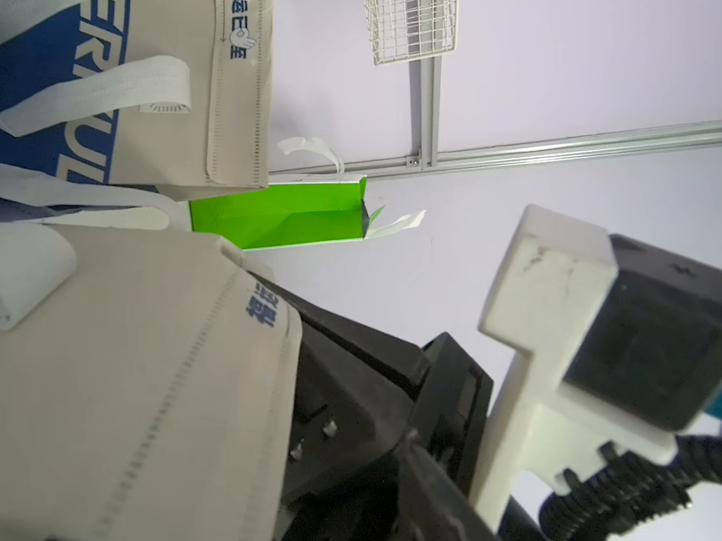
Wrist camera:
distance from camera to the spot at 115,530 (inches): 2.4
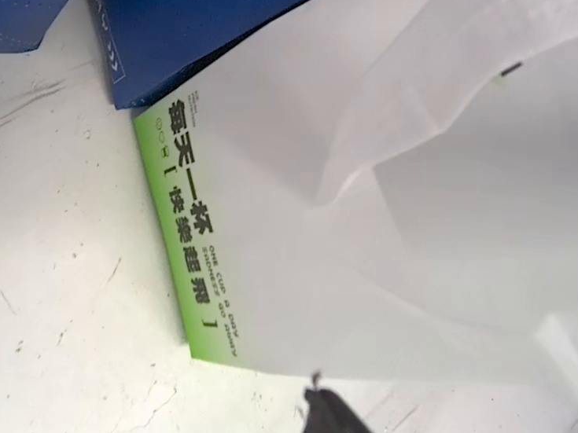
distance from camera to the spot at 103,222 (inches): 10.3
